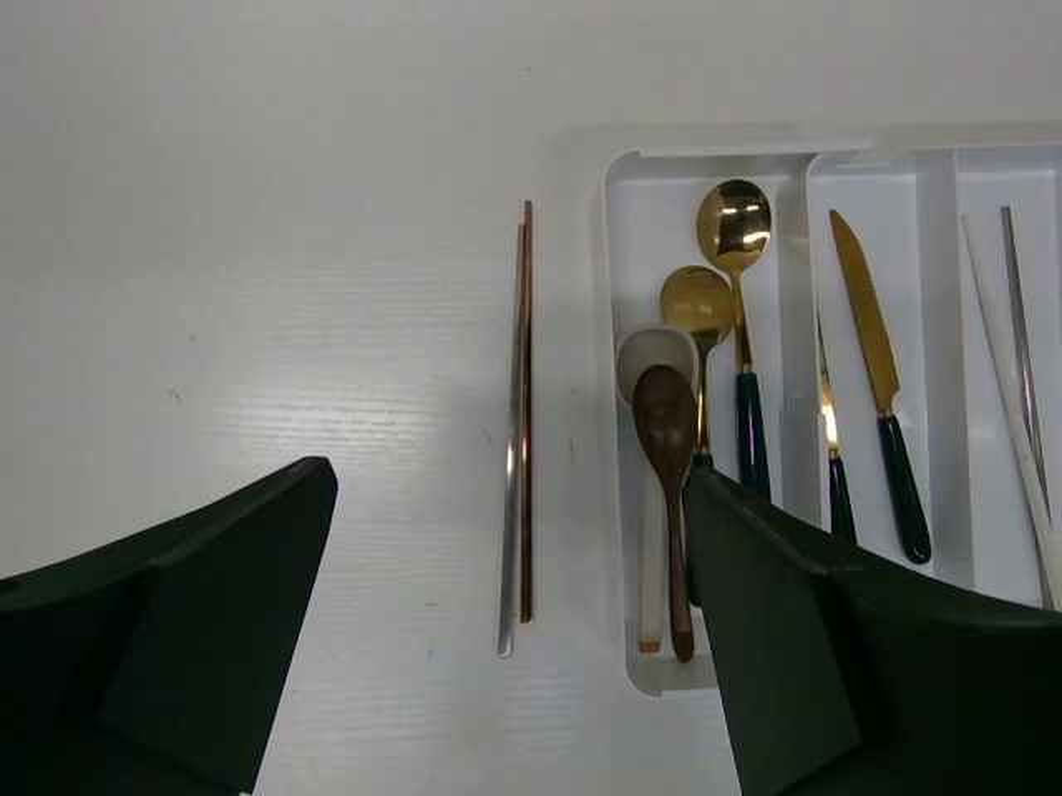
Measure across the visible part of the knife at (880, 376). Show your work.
True span ≈ 18.9 cm
Endpoints: (847, 222), (921, 563)
Span in pixels = √((921 − 847)² + (563 − 222)²) = 349 px
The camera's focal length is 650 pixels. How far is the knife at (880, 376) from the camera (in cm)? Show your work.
Depth = focal length × true span ÷ span in pixels = 650 × 18.9 ÷ 349 = 35.2 cm
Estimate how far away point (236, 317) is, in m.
0.35
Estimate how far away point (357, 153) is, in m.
0.35
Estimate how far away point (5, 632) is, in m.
0.06
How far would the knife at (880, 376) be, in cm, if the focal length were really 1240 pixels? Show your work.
Depth = focal length × true span ÷ span in pixels = 1240 × 18.9 ÷ 349 = 67.2 cm
